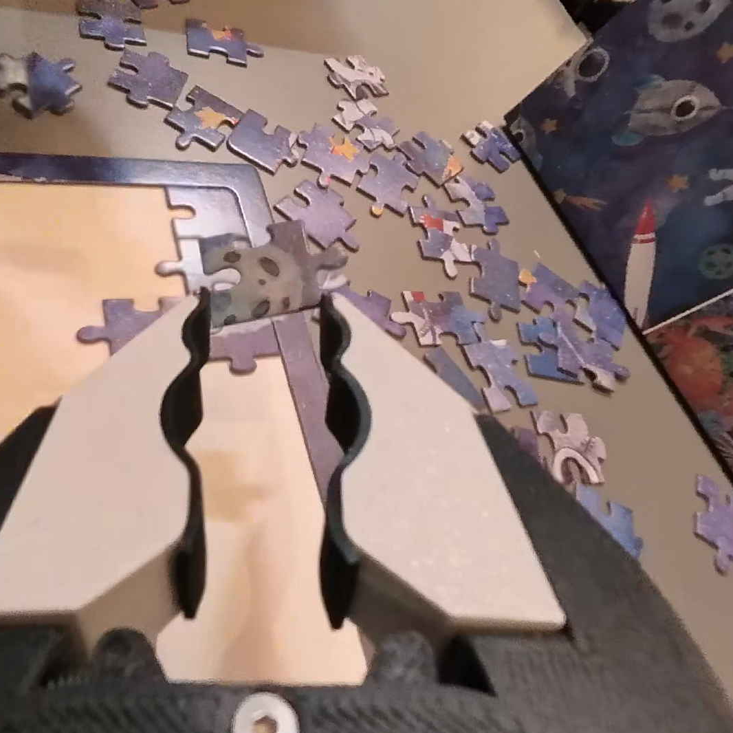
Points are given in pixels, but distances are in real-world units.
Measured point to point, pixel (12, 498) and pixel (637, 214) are 31.6 centimeters apart.
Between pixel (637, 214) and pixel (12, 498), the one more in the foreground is pixel (12, 498).
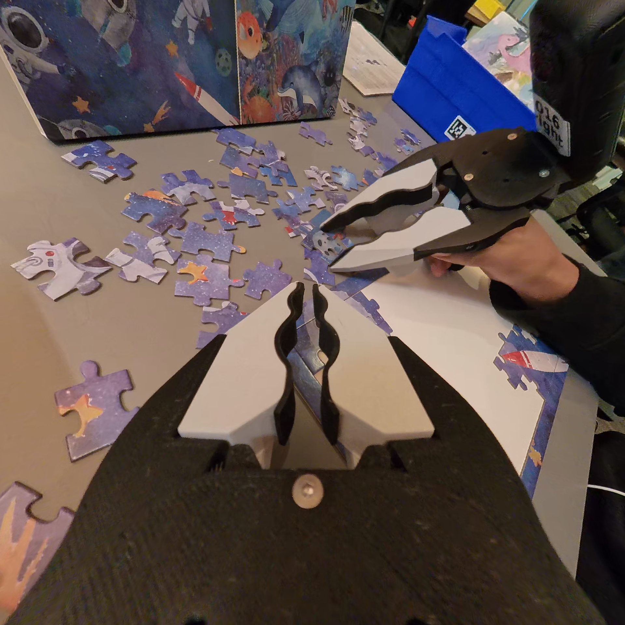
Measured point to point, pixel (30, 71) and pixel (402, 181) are 23.8 centimeters apart.
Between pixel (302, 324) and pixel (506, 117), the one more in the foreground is pixel (302, 324).
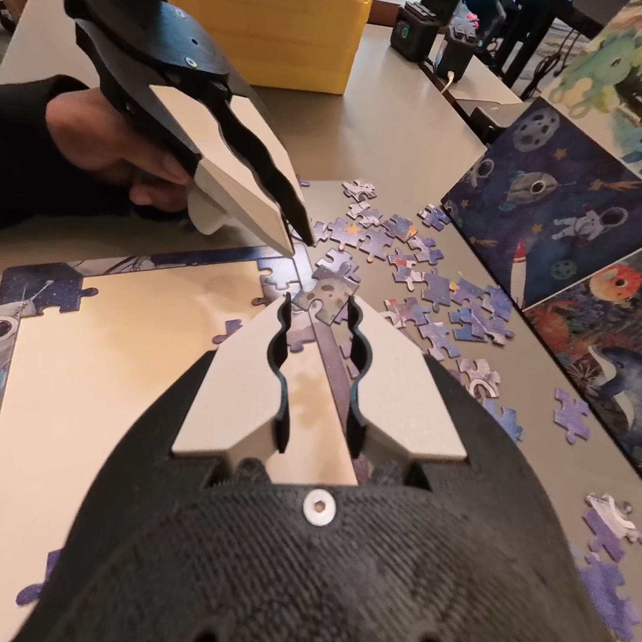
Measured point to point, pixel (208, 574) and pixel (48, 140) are 25.4 centimeters apart.
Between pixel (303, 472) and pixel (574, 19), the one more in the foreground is pixel (303, 472).
